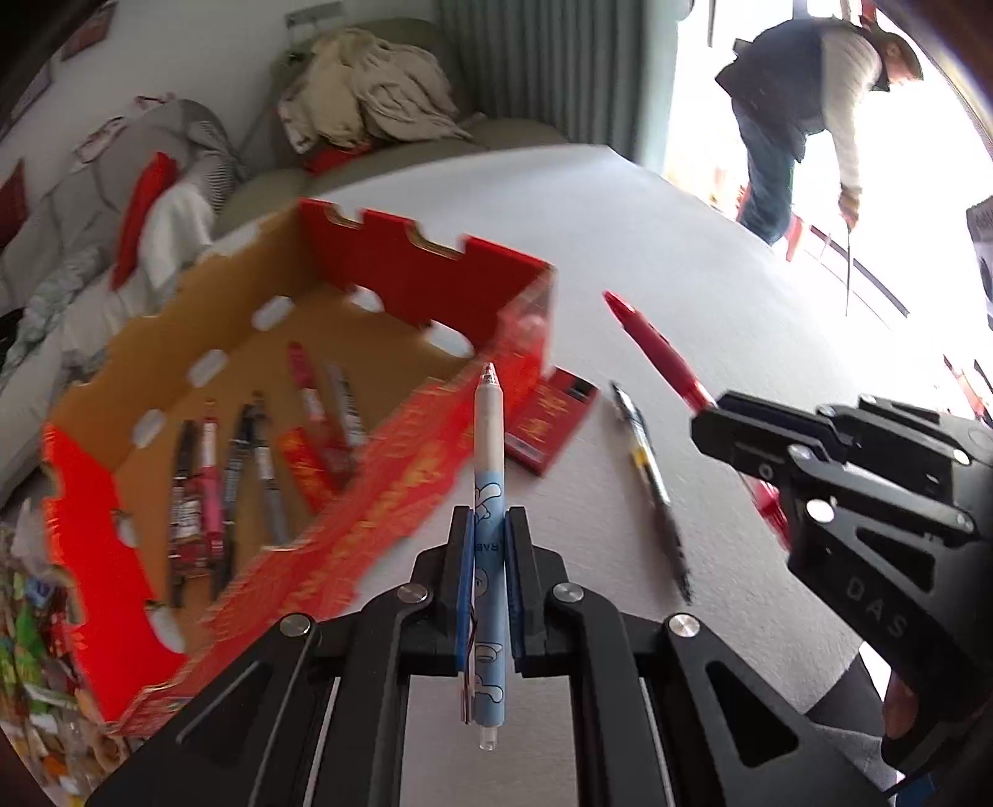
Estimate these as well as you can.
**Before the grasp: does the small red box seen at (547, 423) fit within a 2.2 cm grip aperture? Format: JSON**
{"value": false}

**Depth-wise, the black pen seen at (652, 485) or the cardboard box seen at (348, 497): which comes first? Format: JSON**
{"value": "cardboard box"}

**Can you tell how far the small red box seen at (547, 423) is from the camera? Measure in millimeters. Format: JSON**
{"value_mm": 215}

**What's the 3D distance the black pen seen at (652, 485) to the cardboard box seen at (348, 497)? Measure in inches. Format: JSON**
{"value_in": 6.1}

